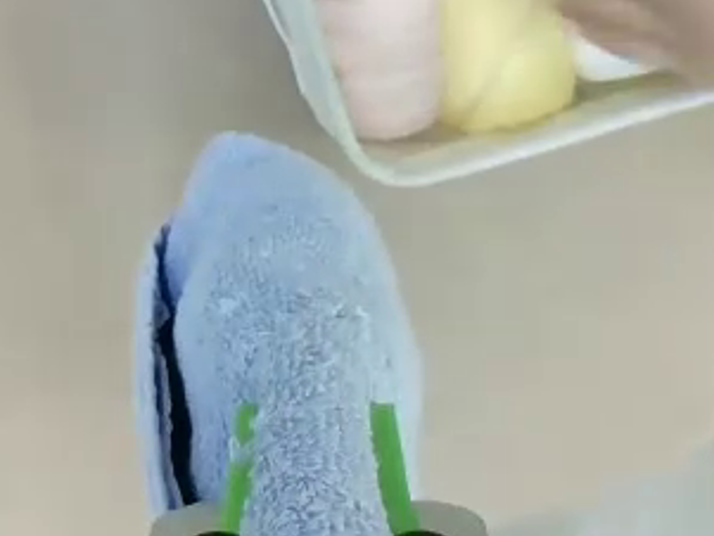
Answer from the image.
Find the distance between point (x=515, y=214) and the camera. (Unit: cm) 54 cm
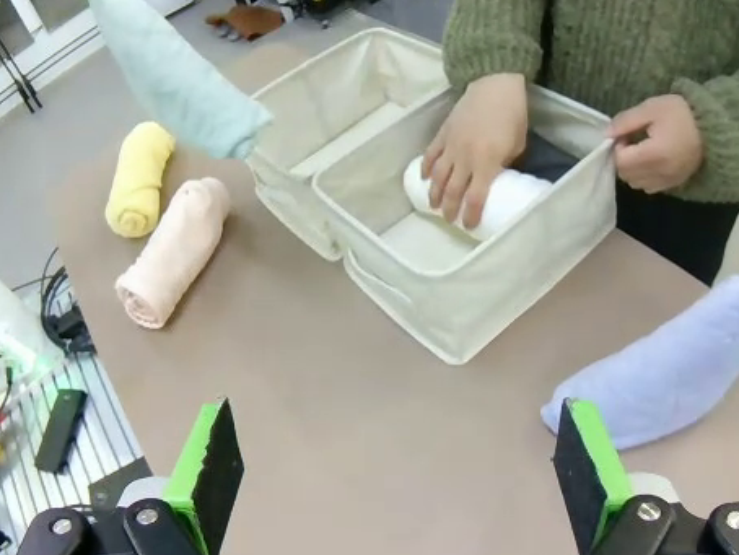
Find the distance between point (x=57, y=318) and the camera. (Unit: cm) 100 cm
